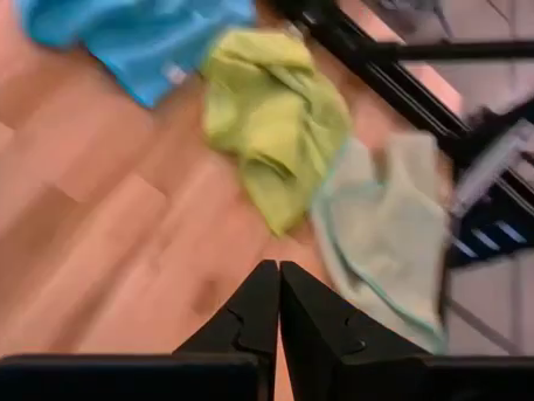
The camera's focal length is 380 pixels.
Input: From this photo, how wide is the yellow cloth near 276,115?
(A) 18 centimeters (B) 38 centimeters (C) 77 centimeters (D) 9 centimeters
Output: A
